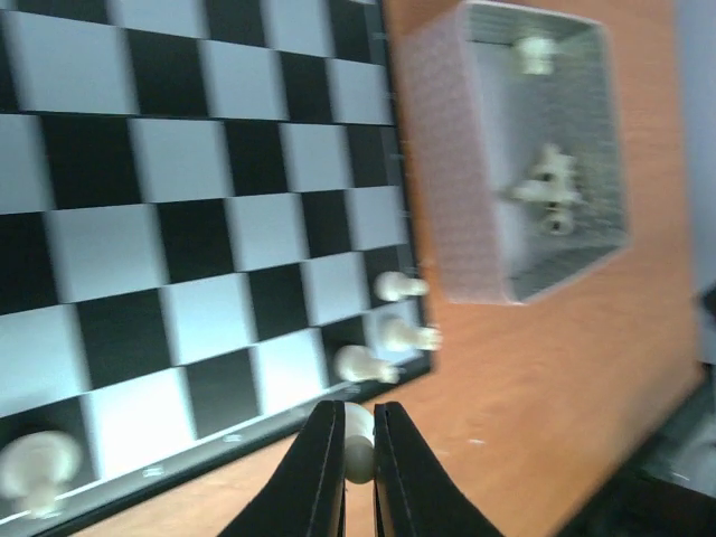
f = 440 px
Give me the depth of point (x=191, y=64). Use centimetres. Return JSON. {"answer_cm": 17.4}
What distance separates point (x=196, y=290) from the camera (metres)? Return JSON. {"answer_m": 0.173}
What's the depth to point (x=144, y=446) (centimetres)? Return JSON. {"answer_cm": 16.1}
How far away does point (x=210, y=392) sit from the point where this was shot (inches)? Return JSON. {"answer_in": 6.9}
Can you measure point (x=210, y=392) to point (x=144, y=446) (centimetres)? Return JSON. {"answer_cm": 3.0}
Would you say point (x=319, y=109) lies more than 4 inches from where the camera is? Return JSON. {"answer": true}
